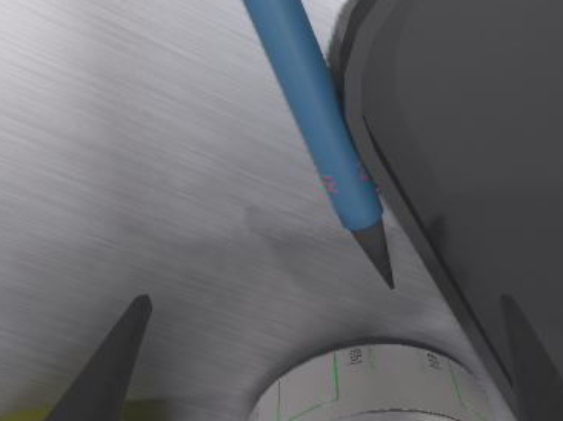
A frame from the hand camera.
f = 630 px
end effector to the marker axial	0.04m
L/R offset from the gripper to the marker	0.01m to the left
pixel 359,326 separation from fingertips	0.06m
